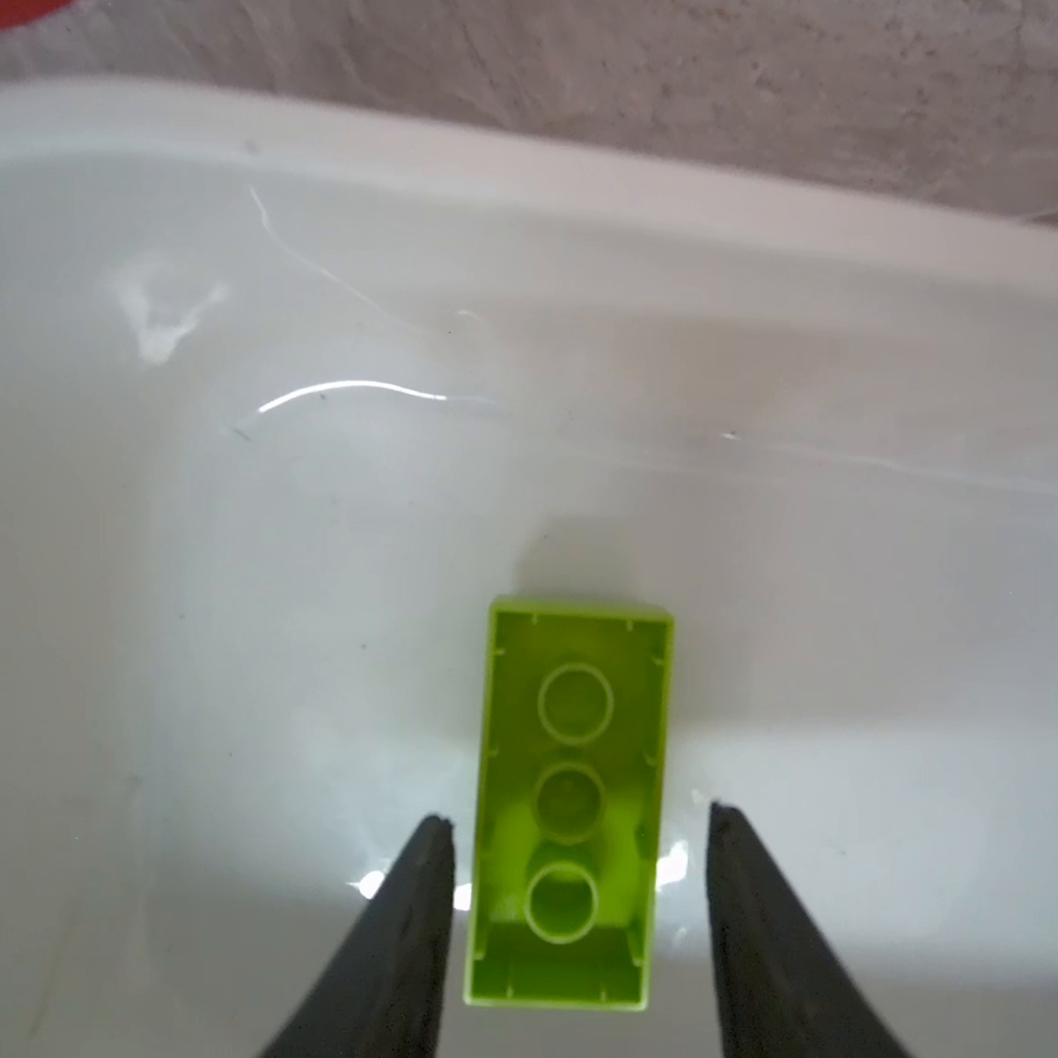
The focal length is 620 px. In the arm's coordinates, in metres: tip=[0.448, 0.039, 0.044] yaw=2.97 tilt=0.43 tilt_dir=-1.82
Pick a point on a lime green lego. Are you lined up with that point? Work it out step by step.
Lime green lego: pixel (572, 711)
Where the gripper would land: (584, 825)
Error right in the image ≈ -0.002 m
Error up in the image ≈ 0.017 m
Image right, in the arm's axes = (cos(yaw), sin(yaw)) = (cos(2.97), sin(2.97)) = (-0.985, 0.171)
Image up, in the arm's axes = (-sin(yaw), cos(yaw)) = (-0.171, -0.985)
Move = error right * image right + error up * image up = -0.002 * (-0.985, 0.171) + 0.017 * (-0.171, -0.985) = (-0.001, -0.017) m
Target = tip + move = (0.448, 0.039) + (-0.001, -0.017) = (0.447, 0.022) m
Distance to move = sqrt((-0.001)^2 + (-0.017)^2) = 0.017 m
Lined up (within 0.02 m)? 0.017 < 0.02, so yes
